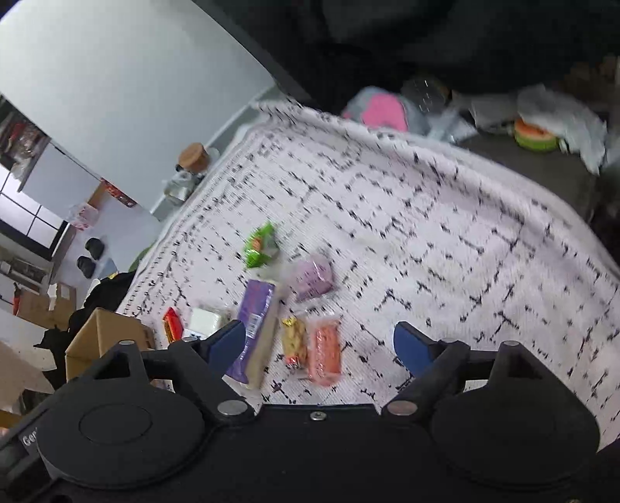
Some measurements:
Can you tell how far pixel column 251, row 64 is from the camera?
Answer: approximately 1157 millimetres
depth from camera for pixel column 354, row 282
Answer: approximately 260 millimetres
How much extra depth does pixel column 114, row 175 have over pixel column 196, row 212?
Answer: approximately 637 millimetres
